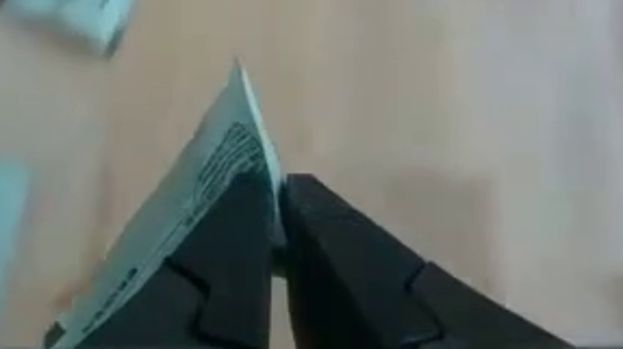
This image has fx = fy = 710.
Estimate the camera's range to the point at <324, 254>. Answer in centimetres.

8.2

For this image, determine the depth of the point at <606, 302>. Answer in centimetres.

17.3

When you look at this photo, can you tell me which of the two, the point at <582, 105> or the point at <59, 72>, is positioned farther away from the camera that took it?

point at <582, 105>

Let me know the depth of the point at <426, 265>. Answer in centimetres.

8.0

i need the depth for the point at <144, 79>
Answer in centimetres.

15.2

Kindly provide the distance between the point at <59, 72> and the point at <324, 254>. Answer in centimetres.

9.0

